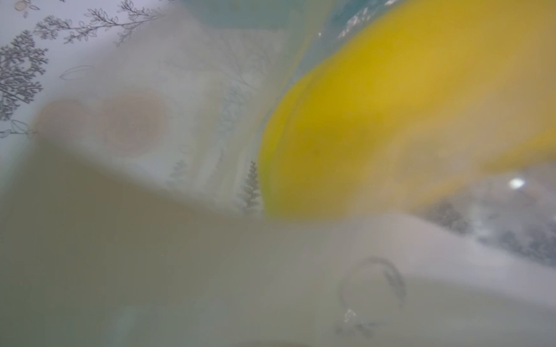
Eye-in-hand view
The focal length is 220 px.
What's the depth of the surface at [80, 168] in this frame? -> 4.6 inches
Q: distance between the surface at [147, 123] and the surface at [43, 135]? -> 2.4 inches
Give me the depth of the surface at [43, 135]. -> 4.8 inches
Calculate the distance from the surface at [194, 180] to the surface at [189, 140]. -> 0.9 inches
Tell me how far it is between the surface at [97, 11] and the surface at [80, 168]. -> 4.2 inches
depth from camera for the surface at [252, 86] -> 5.2 inches
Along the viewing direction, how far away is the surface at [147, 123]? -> 5.0 inches
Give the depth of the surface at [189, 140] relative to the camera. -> 4.8 inches
